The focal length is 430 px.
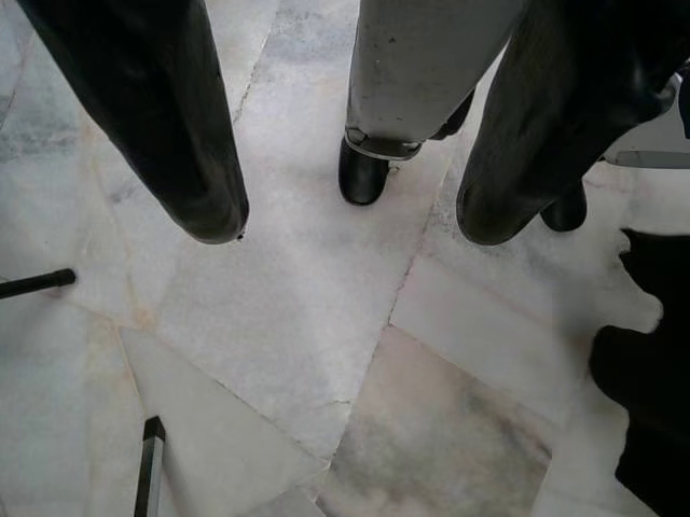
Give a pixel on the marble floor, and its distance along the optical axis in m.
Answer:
[312,323], 0.615 m

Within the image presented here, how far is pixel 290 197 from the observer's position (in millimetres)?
616

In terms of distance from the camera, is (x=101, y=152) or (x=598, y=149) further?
(x=101, y=152)

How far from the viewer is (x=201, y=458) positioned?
60.7 cm

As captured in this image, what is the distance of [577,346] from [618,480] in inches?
8.09

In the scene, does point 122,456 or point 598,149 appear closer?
point 598,149

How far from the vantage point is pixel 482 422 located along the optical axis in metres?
0.62

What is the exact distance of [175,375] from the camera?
610 millimetres

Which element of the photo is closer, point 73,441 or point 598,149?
point 598,149

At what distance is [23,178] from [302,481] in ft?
1.92

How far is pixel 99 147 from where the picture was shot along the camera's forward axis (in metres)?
0.62

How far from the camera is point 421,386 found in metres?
0.62

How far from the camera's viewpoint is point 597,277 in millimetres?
624

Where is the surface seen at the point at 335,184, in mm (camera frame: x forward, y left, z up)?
(619, 15, 114)

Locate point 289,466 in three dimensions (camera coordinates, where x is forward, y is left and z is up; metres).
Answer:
(0.612, 0.080, -0.284)

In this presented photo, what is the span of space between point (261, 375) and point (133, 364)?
0.18 meters

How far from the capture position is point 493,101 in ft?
0.26

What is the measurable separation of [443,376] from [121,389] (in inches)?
17.90
